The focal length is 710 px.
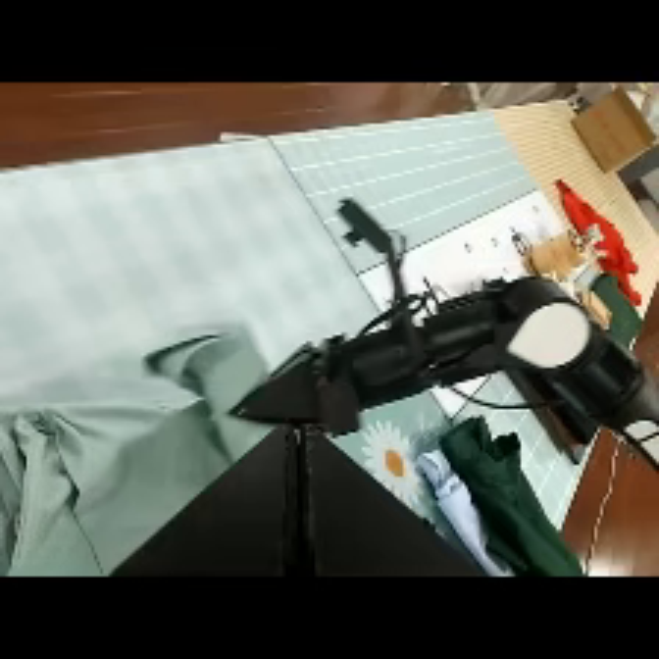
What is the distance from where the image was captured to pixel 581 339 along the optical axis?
0.60m

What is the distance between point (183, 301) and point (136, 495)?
0.24m

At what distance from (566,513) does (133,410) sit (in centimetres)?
80.7

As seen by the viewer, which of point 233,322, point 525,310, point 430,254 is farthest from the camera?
point 430,254

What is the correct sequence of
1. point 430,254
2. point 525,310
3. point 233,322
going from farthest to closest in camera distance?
1. point 430,254
2. point 233,322
3. point 525,310

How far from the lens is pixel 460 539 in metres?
0.93

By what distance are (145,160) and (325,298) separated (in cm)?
29.6

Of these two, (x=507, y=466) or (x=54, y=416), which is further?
(x=507, y=466)

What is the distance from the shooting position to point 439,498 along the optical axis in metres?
0.92

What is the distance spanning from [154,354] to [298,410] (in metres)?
0.18

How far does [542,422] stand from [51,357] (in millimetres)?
903

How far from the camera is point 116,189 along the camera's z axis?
78.6 centimetres

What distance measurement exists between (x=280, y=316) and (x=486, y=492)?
0.36 metres

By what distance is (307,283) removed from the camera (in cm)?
95.5

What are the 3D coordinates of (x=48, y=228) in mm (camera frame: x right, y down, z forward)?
(-255, -111, 696)

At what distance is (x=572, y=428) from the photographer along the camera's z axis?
126.7 cm

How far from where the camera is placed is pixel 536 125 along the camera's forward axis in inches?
84.87

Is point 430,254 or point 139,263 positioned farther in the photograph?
point 430,254

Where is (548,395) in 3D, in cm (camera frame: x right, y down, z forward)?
(41.0, 9.4, 119.9)

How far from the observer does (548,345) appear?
1.963ft

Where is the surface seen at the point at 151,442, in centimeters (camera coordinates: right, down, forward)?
(-14.6, 9.6, 66.4)

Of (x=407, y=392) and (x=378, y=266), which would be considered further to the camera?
(x=378, y=266)

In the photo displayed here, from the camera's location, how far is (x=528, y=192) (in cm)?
179.7
